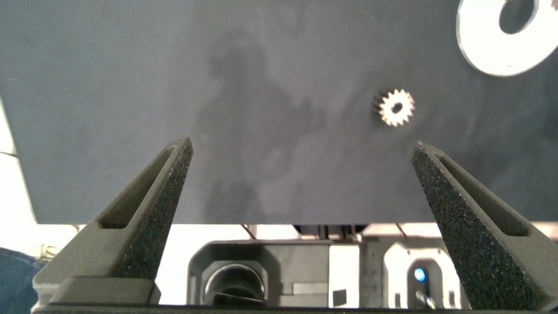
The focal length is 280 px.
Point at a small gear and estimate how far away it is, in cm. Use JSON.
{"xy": [398, 103], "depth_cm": 33.8}
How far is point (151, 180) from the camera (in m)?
0.095
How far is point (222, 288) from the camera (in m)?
0.373
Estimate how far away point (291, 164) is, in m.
0.371
